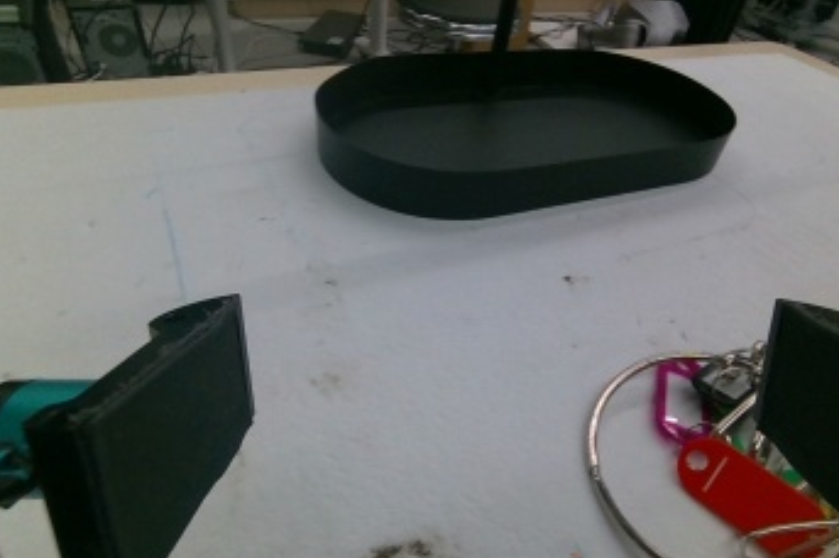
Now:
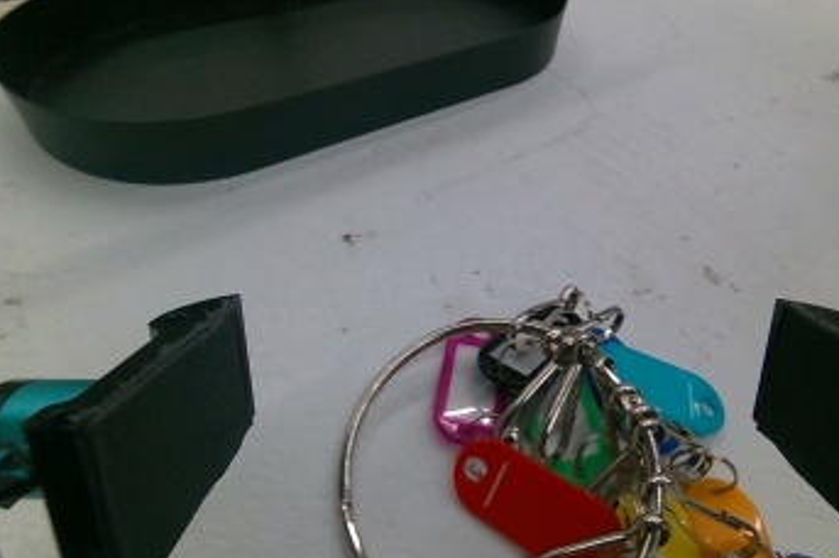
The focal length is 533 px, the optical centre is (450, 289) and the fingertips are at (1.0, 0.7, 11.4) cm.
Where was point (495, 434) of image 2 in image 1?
[713, 436]
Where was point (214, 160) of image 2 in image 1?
[460, 204]
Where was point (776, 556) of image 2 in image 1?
out of view
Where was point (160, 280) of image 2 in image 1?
[432, 285]
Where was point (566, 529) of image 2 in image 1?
[775, 514]
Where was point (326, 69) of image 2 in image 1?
[536, 151]
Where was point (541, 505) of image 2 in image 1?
[754, 494]
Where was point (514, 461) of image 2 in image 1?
[733, 457]
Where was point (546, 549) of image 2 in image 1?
[757, 527]
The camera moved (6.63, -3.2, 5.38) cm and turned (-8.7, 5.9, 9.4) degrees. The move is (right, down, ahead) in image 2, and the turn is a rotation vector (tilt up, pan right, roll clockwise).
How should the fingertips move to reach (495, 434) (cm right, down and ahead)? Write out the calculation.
Same point in image 1: (713, 436)
Lens distortion: small
With the camera's turn undone = (713, 436) rotated by (8.7, -5.9, -9.4) degrees = (655, 310)
Parallax in x = 655 − 495 = 160 px
Pixels from centre = 655 − 450 = 205 px
Depth = (focal length × move right − pixels from centre × move ahead) ÷ parallax = (533 × 6.63 − 205 × 5.38) ÷ 160 = (3533.79 − 1102.9) ÷ 160 = 2430.89 ÷ 160 = 15.2 cm
Right of the camera = (x − centre x) × depth ÷ focal length = (495 − 450) × 15.2 ÷ 533 = 1.3 cm
Down from the camera = (y − centre y) × depth ÷ focal length = (434 − 289) × 15.2 ÷ 533 = 4.1 cm
Offset = (right, down, depth) − fingertips = (1.3, 4.1, 15.2) − (1.0, 0.7, 11.4) = (0.3, 3.4, 3.8) cm
If I closed now, would that point be between the fingertips? no
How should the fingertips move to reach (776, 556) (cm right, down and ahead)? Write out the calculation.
Same point in image 1: out of view, so can't triangulate
Depth ≈ 13.5 cm
Right of the camera ≈ 8.4 cm
Down from the camera ≈ 6.9 cm
Offset = (right, down, depth) − fingertips = (8.4, 6.9, 13.5) − (1.0, 0.7, 11.4) = (7.4, 6.2, 2.1) cm
If I closed now, would that point be between the fingertips? no
